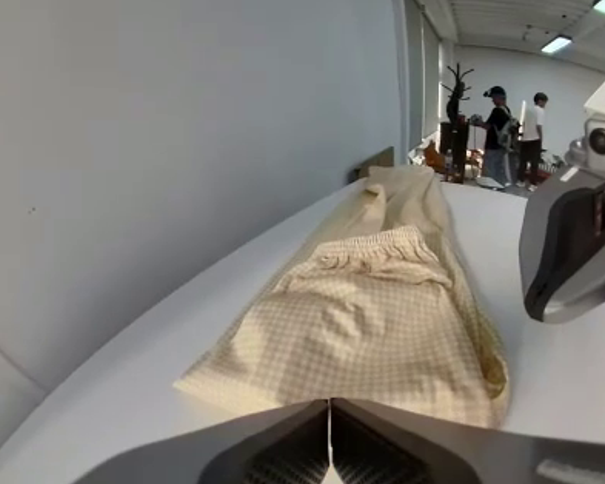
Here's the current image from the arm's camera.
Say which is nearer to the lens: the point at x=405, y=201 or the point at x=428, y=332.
The point at x=428, y=332.
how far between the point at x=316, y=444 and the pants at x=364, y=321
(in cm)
10.9 cm.
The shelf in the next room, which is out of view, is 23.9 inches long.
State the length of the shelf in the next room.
23.9 inches
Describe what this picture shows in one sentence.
A gripper is held over a pale yellow checked garment with an elastic waistband lying on a white table, with two people standing in the background of the room.
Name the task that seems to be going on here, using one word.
Folding
